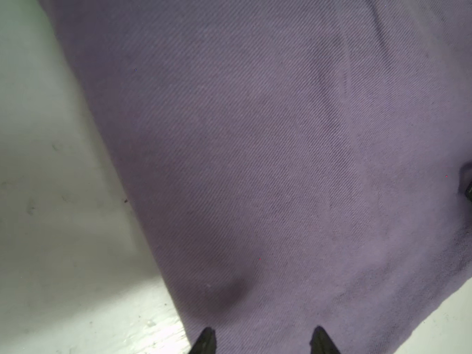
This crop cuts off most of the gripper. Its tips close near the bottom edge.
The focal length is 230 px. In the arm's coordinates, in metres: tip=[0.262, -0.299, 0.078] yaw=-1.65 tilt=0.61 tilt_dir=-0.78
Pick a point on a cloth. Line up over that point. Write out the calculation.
Cloth: pixel (301, 126)
Where the gripper would land: (223, 287)
Offset right in the image ≈ 0.030 m
Offset up in the image ≈ 0.088 m
Image right, in the arm's axes = (cos(yaw), sin(yaw)) = (cos(-1.65), sin(-1.65)) = (-0.079, -0.997)
Image up, in the arm's axes = (-sin(yaw), cos(yaw)) = (0.997, -0.079)
Move = offset right · image right + offset up · image up = 0.030 · (-0.079, -0.997) + 0.088 · (0.997, -0.079) = (0.085, -0.037) m
Goal = tip + move = (0.262, -0.299) + (0.085, -0.037) = (0.347, -0.336) m
Distance to move = √(0.085² + (-0.037)²) = 0.093 m
Lined up to begin with (within 0.02 m)? 0.093 ≥ 0.02, so no
